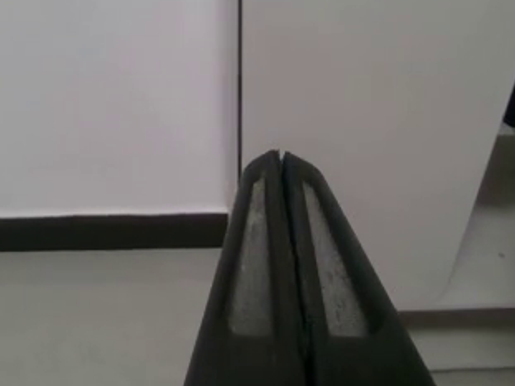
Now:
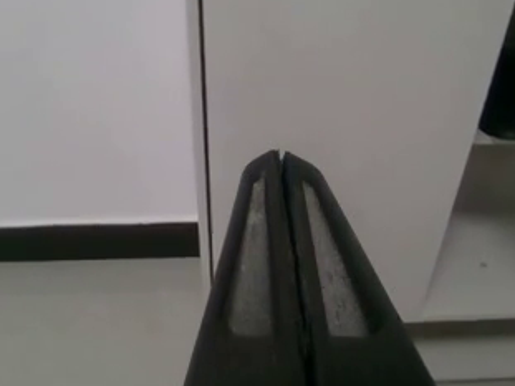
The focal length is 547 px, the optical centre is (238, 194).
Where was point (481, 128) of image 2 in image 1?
[505, 120]
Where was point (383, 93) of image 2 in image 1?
[411, 84]
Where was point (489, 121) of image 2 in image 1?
[513, 113]
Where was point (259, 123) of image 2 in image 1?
[289, 113]
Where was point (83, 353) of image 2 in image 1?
[106, 341]
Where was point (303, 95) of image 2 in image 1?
[334, 85]
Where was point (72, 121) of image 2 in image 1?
[96, 113]
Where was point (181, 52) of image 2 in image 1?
[205, 44]
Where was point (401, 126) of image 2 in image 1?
[428, 117]
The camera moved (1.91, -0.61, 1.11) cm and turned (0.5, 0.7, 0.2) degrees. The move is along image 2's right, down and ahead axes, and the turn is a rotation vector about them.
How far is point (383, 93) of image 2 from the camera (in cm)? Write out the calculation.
Match in image 1: (411, 84)
Lens distortion: small
Corrected for the turn = (411, 84) rotated by (-0.5, -0.7, -0.2) degrees = (403, 89)
Disparity in x = 403 − 383 = 20 px
Pixels from centre = 403 − 238 = 165 px
Depth = (focal length × move right − pixels from centre × move ahead) / disparity = (547 × 1.91 − 165 × 1.11) / 20 = (1044.77 − 183.15) / 20 = 861.62 / 20 = 43.1 cm
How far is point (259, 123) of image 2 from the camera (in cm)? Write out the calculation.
Match in image 1: (289, 113)
Lens distortion: small
Corrected for the turn = (289, 113) rotated by (-0.5, -0.7, -0.2) degrees = (282, 118)
Disparity in x = 282 − 259 = 23 px
Pixels from centre = 282 − 238 = 44 px
Depth = (focal length × move right − pixels from centre × move ahead) / disparity = (547 × 1.91 − 44 × 1.11) / 23 = (1044.77 − 48.84) / 23 = 995.93 / 23 = 43.3 cm
